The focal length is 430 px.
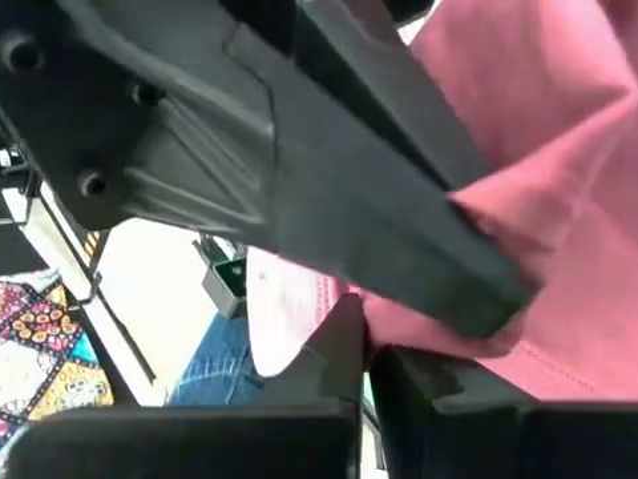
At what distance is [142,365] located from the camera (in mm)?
2237

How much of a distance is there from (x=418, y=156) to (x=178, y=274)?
6.544 ft

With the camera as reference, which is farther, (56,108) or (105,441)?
(56,108)

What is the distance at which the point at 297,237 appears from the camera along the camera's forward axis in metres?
0.072

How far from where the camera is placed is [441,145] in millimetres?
63

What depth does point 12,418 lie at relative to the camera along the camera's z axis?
1816 mm

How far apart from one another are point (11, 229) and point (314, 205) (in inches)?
125.55

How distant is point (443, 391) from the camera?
6.1cm

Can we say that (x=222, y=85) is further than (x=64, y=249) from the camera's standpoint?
No

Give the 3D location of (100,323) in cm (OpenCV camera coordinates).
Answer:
(-117.5, 45.4, 233.1)

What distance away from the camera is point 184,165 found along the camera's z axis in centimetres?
8.1

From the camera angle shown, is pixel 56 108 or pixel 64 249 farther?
pixel 64 249

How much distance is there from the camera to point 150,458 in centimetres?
3.6

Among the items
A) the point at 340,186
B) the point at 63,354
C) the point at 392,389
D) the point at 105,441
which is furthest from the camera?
the point at 63,354

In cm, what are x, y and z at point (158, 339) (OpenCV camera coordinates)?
(-78.3, 49.1, 212.3)

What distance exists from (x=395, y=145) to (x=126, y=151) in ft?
0.165

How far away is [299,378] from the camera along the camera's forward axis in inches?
2.46

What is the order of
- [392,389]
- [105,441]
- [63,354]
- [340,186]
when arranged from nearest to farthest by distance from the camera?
[105,441] < [340,186] < [392,389] < [63,354]

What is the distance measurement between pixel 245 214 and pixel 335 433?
0.050 metres

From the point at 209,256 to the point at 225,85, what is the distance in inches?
13.92

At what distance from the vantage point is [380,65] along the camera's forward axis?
0.064 metres

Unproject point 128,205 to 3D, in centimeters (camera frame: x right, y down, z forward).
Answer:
(-3.9, -0.7, 8.9)
